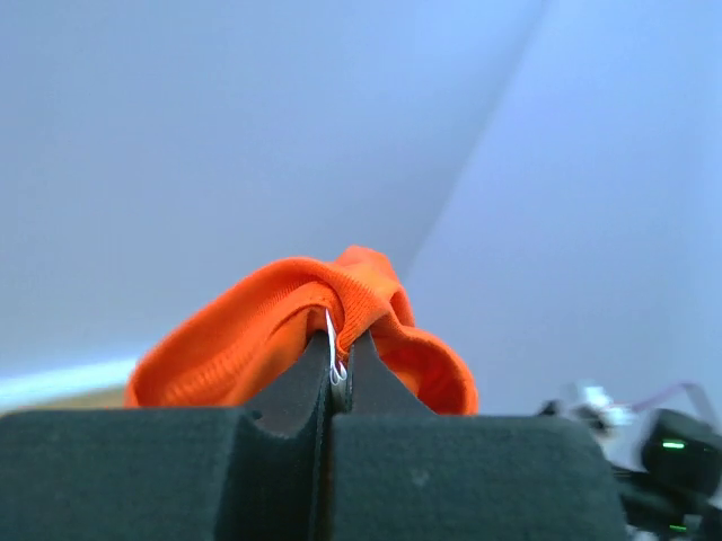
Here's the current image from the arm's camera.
Based on this photo, what's the distance between pixel (516, 432) and pixel (701, 45)?
1) 128.9 cm 2) 56.2 cm 3) 85.2 cm
-> 3
Is pixel (214, 346) nearer to the camera than pixel (309, 174), or the other way round?
1) pixel (214, 346) 2) pixel (309, 174)
-> 1
Checking: how far is pixel (582, 116) from my camera right now?
1) 74.8 cm 2) 123.8 cm 3) 45.3 cm 4) 204.6 cm
-> 1
For this image, determine the depth of pixel (351, 209).
1) 80.8 cm 2) 142.2 cm
-> 1
